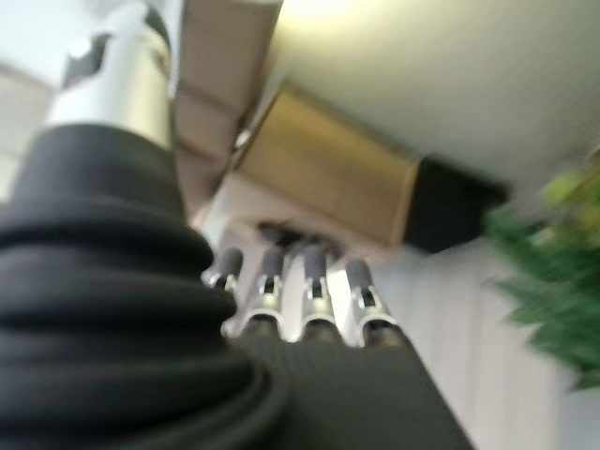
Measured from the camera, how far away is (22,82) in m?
0.504

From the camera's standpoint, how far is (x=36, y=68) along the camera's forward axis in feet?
1.569
